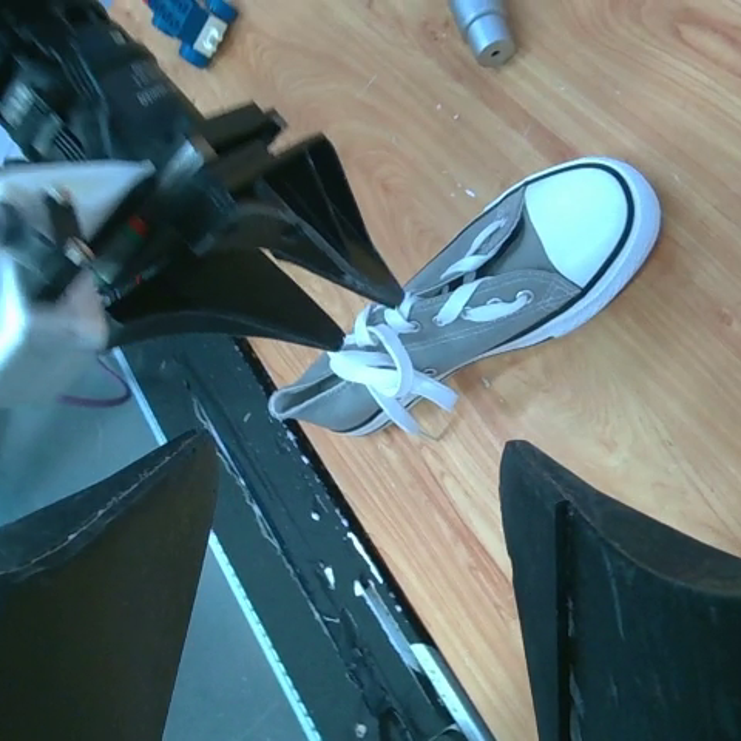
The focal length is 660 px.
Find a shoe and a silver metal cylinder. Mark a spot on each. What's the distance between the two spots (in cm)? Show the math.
Shoe: pixel (541, 261), depth ≈ 35.4 cm
Silver metal cylinder: pixel (491, 37), depth ≈ 40.8 cm
Gap across the image ≈ 14.9 cm
Depth gap = 40.8 − 35.4 = 5.4 cm
Total distance = √(gap across the image² + depth gap²) = √(14.9² + 5.4²) = 15.8 cm
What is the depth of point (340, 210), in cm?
28.8
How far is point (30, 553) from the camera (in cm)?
8.5
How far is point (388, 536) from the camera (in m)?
0.454
